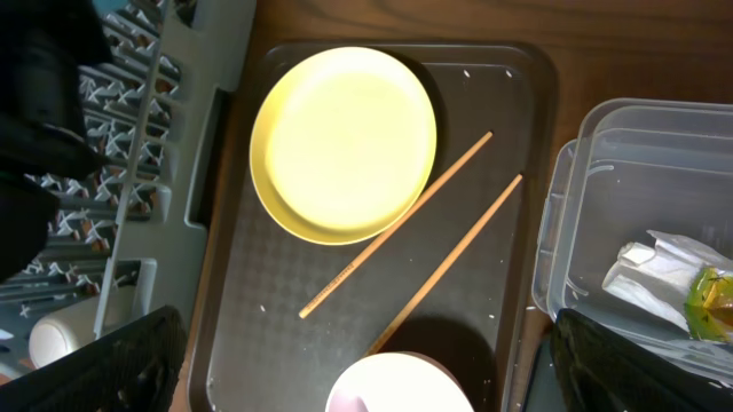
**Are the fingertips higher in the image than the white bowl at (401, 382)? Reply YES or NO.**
YES.

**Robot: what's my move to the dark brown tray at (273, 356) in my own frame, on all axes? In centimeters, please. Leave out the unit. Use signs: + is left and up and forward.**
8.9, -21.5, 19.6

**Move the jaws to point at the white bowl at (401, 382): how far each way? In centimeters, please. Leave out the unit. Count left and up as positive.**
-3.1, -19.2

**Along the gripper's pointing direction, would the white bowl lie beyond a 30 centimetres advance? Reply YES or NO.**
NO.

